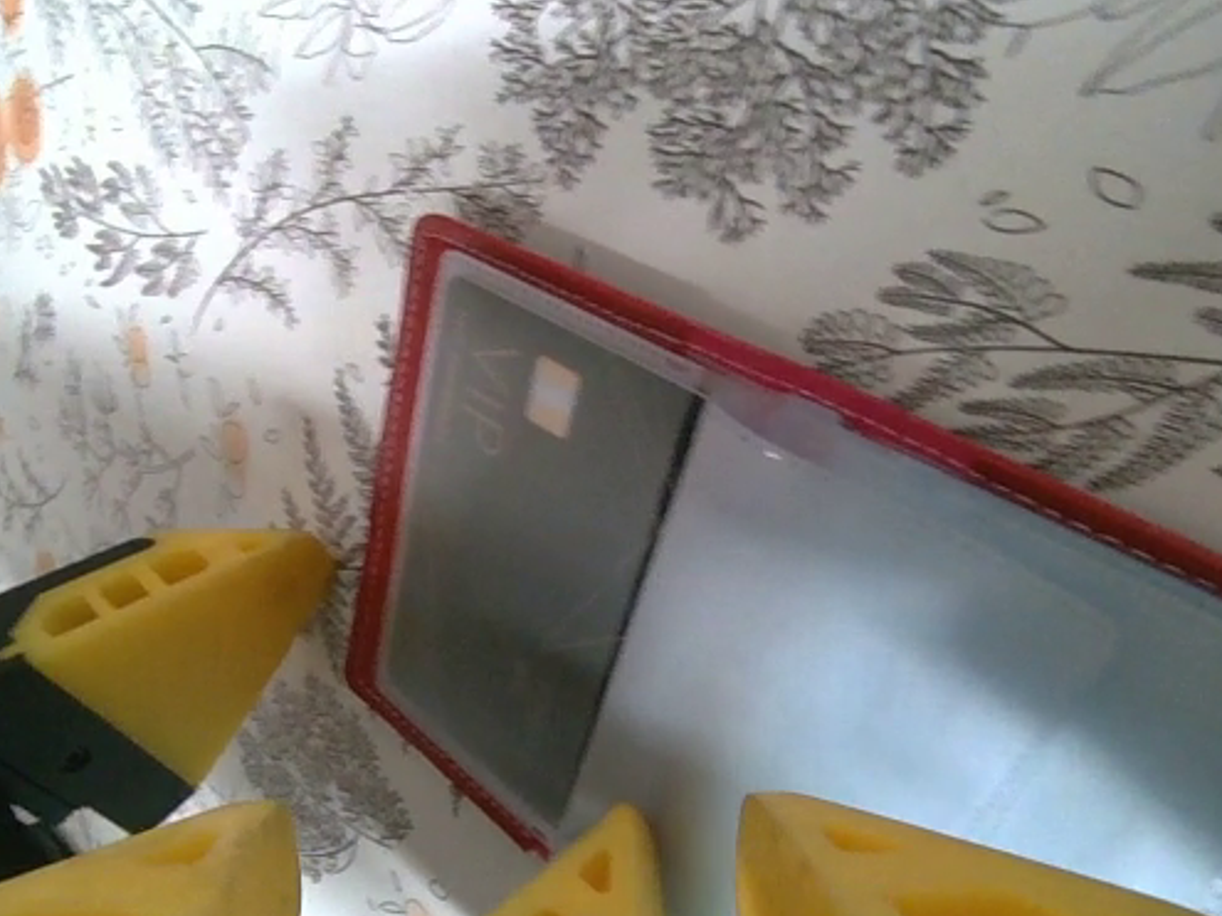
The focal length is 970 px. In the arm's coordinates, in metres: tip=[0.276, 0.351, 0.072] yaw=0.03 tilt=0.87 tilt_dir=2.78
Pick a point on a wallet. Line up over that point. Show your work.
Wallet: at (677, 574)
Spot straight below the gripper: (801, 700)
Offset right in the image ≈ -0.020 m
Offset up in the image ≈ 0.014 m
Image right, in the arm's axes = (cos(yaw), sin(yaw)) = (cos(0.03), sin(0.03)) = (1.000, 0.030)
Image up, in the arm's axes = (-sin(yaw), cos(yaw)) = (-0.030, 1.000)
Move = offset right × image right + offset up × image up = -0.020 × (1.000, 0.030) + 0.014 × (-0.030, 1.000) = (-0.020, 0.013) m
New position = tip + move = (0.276, 0.351) + (-0.020, 0.013) = (0.256, 0.364) m
Distance to move = √((-0.020)² + 0.013²) = 0.024 m
Lined up to begin with (within 0.02 m)? 0.024 ≥ 0.02, so no
